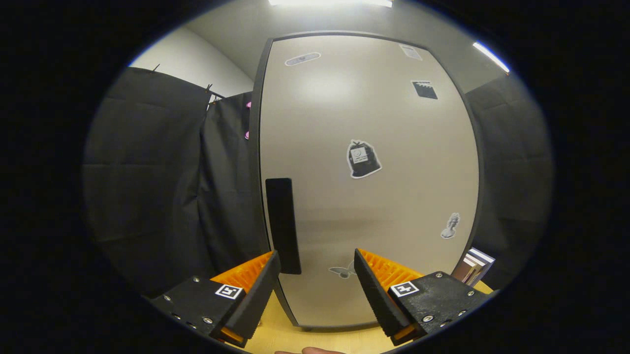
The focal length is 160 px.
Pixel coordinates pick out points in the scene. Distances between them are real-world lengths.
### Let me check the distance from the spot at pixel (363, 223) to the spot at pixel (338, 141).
Looks like 12.3 centimetres.

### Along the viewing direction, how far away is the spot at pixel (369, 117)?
18.7 centimetres.

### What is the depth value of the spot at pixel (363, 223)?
About 19.5 centimetres.

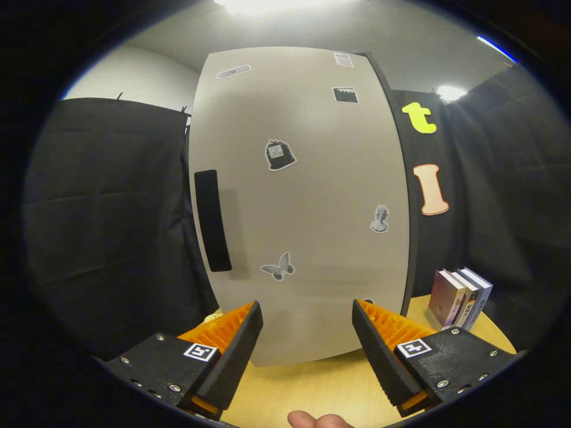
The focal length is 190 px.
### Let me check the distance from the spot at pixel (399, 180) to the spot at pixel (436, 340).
Looks like 29.3 centimetres.

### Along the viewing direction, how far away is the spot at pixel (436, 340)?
5.1 centimetres.

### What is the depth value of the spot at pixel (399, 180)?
About 28.1 centimetres.

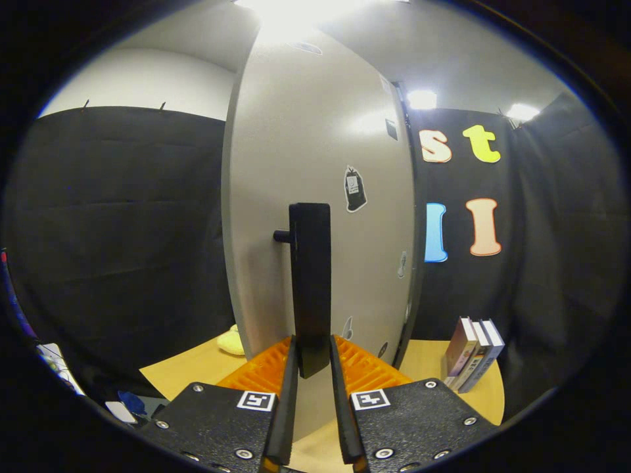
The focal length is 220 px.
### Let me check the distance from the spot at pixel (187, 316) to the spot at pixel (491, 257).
Looks like 164.8 centimetres.

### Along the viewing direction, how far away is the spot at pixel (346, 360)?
10.6 centimetres.

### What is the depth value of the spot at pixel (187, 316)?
About 98.7 centimetres.

